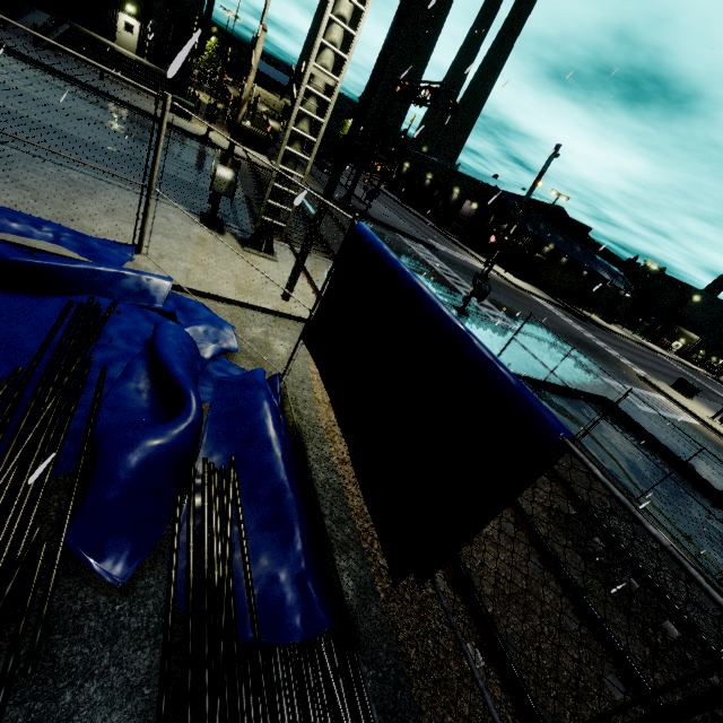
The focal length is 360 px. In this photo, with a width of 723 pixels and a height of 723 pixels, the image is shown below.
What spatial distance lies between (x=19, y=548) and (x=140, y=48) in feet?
147

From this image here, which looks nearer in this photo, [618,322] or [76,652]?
[76,652]

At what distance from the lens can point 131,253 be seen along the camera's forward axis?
24.4ft

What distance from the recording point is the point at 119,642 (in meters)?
2.95

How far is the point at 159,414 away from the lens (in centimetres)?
477

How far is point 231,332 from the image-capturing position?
681 centimetres

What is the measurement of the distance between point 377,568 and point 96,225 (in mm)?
8135

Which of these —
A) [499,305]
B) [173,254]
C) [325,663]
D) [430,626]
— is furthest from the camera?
[499,305]

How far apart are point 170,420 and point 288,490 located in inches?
64.9

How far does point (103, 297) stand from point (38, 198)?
12.7 ft

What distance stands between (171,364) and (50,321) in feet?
6.54

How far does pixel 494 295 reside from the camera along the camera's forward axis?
2795cm

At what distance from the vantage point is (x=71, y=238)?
22.5 feet

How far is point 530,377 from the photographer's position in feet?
45.6

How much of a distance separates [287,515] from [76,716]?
217 centimetres

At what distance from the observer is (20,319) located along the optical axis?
16.5 ft

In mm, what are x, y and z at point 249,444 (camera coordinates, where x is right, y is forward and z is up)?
(-1509, 4852, -1114)

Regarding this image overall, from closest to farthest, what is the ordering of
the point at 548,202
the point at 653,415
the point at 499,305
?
1. the point at 653,415
2. the point at 499,305
3. the point at 548,202

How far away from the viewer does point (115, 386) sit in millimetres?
4711

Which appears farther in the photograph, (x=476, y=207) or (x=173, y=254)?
(x=476, y=207)

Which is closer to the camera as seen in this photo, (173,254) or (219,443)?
(219,443)

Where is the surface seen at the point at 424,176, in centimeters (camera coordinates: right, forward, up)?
(1077, 6209, 3173)

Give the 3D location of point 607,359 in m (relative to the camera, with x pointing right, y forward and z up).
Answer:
(19.13, 28.14, 0.13)
